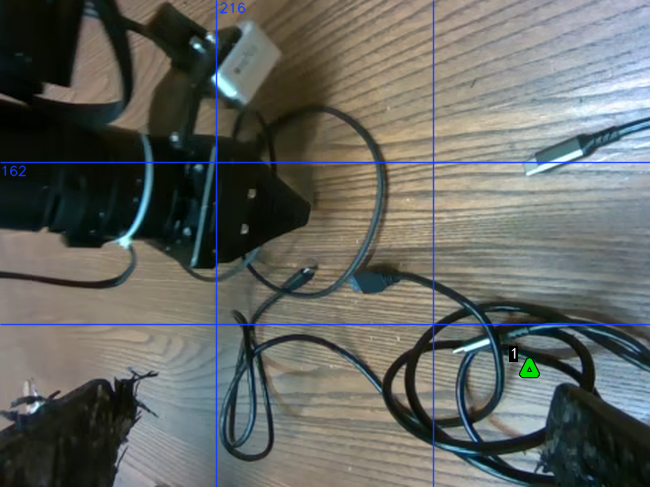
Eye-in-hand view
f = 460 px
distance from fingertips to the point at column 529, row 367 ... 190 millimeters.
